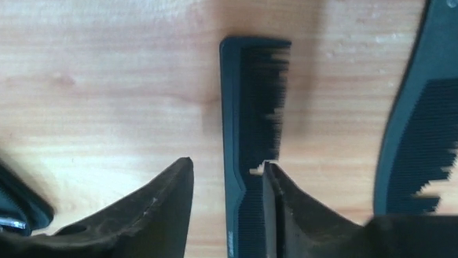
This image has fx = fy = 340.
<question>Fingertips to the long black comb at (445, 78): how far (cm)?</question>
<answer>9.5</answer>
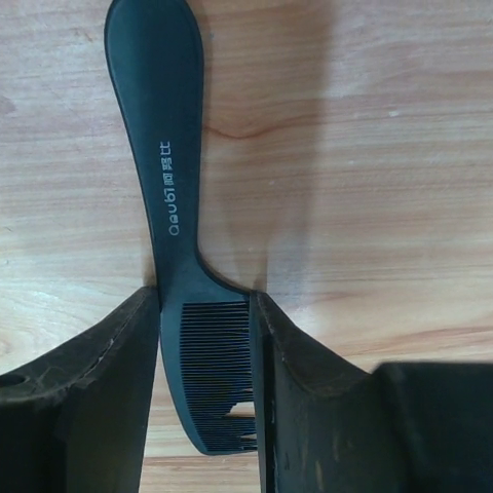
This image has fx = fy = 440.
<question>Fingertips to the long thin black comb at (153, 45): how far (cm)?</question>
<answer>8.2</answer>
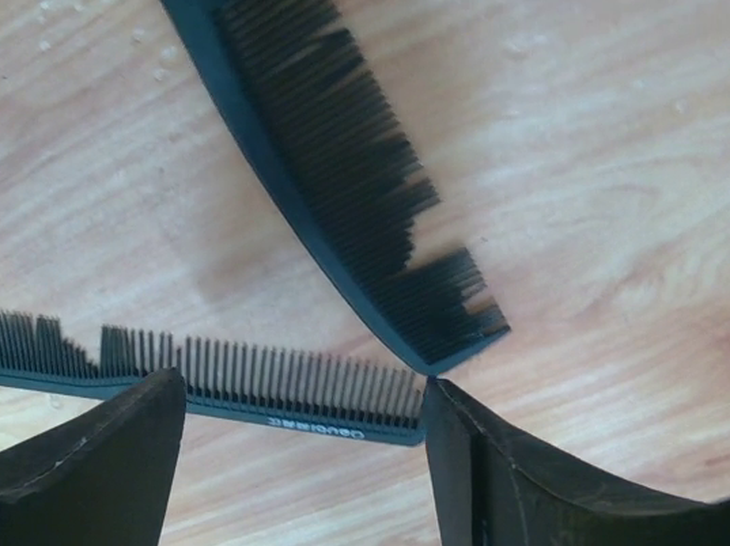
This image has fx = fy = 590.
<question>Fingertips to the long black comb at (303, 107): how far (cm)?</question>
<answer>6.8</answer>
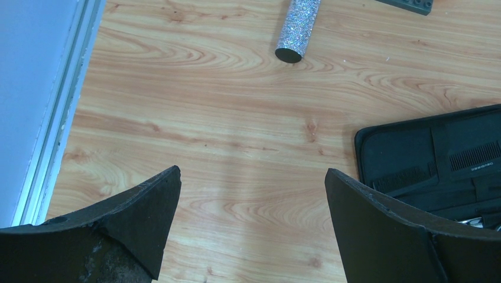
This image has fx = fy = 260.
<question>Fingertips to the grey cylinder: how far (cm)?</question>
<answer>26.5</answer>
